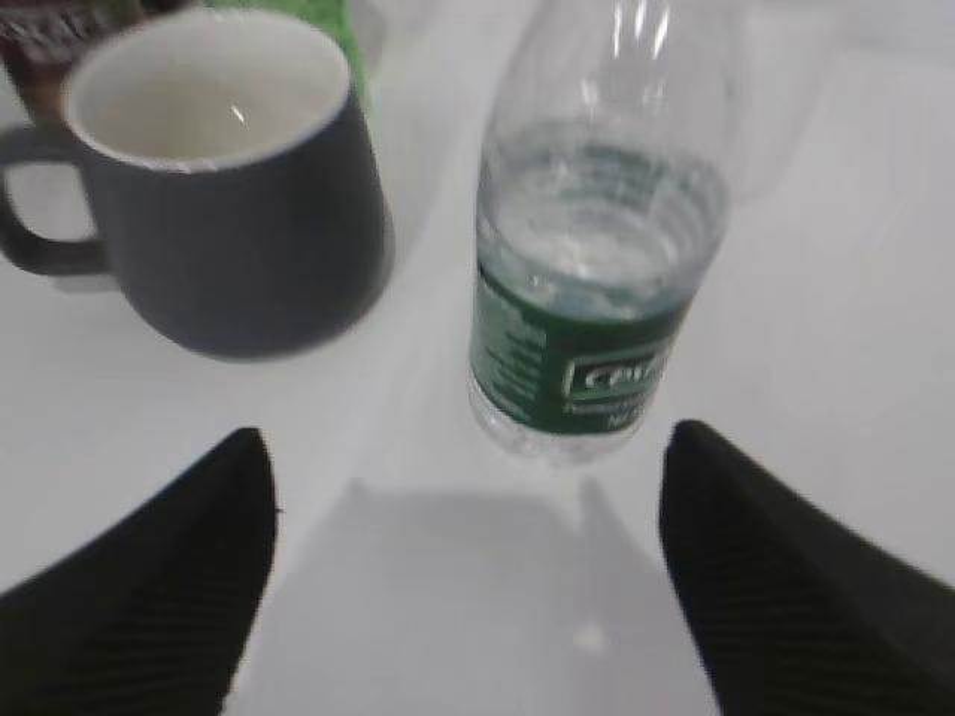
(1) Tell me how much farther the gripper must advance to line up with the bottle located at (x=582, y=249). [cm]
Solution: about 4.9cm
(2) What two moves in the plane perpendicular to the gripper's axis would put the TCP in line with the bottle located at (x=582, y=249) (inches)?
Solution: 1.0in to the right; 1.0in up
